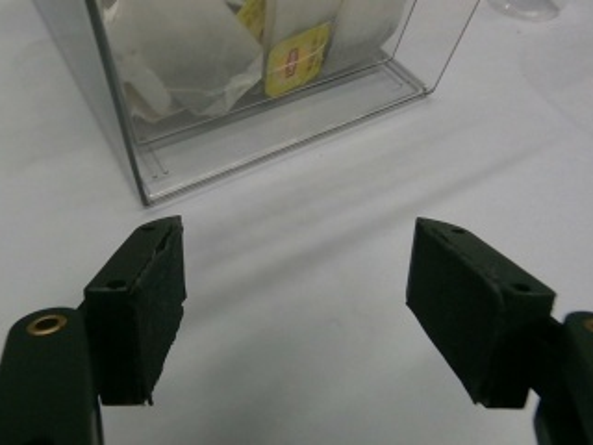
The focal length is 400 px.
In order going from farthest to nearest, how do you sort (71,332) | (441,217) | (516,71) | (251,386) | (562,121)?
(516,71) > (562,121) > (441,217) > (251,386) > (71,332)

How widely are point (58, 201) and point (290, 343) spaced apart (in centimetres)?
10.5

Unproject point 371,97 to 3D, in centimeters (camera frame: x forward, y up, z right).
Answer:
(21.0, 6.4, 3.8)

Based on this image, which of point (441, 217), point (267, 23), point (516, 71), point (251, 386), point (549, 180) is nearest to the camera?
point (251, 386)

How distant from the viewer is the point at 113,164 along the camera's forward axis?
164 mm

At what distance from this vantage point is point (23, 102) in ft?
0.576

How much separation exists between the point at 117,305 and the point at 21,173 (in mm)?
127

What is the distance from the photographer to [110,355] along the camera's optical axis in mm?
66

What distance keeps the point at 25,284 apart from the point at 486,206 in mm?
183

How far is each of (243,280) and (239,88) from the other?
0.267 ft

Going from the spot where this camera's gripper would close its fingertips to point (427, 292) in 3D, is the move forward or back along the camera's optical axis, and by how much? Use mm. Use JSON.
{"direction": "back", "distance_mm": 21}

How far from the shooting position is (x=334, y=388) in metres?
0.127

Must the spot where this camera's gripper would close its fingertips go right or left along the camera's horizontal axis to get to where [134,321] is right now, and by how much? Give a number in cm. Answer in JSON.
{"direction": "left", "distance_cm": 2.6}

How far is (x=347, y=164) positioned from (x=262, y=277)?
68 mm

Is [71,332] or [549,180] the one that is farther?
[549,180]

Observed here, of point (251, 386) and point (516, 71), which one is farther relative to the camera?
point (516, 71)

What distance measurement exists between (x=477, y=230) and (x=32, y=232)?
0.572 ft

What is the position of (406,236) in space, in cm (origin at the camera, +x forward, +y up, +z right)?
(16.5, -0.6, 4.3)

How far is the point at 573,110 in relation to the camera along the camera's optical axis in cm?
22.6

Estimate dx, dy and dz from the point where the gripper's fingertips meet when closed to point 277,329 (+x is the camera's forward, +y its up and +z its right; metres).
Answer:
(0.021, -0.028, -0.005)

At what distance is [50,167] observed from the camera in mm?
158

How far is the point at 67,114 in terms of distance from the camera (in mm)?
176

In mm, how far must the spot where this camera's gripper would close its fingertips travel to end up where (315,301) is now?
36

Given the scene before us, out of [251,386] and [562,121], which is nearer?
[251,386]

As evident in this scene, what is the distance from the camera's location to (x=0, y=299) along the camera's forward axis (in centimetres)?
12.6

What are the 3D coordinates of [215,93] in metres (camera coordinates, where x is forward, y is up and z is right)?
(0.162, 0.053, -0.033)

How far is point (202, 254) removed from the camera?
0.481ft
